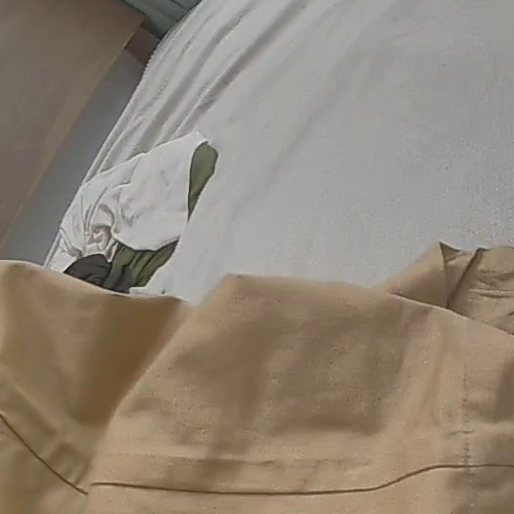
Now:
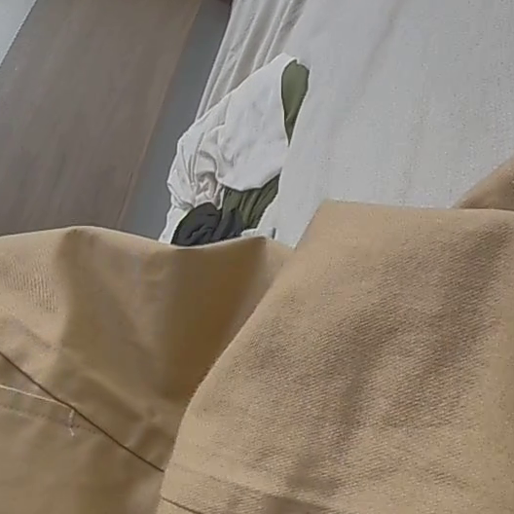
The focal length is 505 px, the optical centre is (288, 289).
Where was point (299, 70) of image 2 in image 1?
[209, 152]
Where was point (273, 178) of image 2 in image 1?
[168, 245]
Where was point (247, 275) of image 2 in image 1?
[159, 326]
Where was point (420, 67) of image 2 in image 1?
[321, 181]
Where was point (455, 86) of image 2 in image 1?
[348, 204]
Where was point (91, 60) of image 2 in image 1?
[1, 86]
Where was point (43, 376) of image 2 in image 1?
out of view
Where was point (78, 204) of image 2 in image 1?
out of view
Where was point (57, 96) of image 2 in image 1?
out of view
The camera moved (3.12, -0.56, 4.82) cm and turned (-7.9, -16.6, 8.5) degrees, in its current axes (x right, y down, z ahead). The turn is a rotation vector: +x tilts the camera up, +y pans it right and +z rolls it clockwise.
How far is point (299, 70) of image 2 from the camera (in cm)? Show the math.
In image 1: (209, 152)
Lens distortion: too large to triangulate
Depth: about 48.3 cm
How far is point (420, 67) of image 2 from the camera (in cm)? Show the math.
In image 1: (321, 181)
Lens distortion: too large to triangulate
Depth: about 27.8 cm
